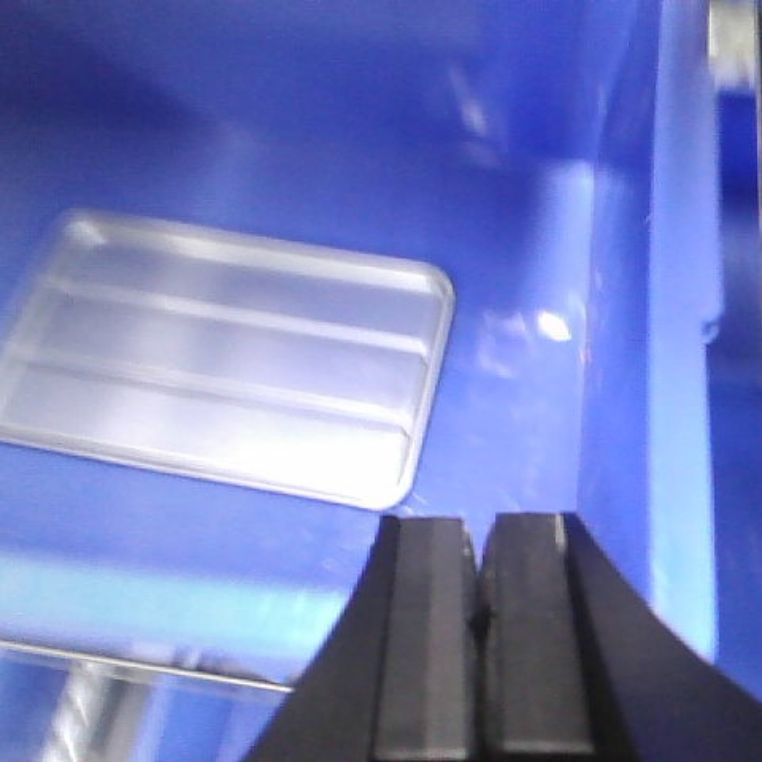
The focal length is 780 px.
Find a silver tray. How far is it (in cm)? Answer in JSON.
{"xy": [218, 373], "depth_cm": 45.0}
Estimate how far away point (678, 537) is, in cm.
22.1
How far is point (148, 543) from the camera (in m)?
0.403
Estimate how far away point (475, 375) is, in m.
0.450
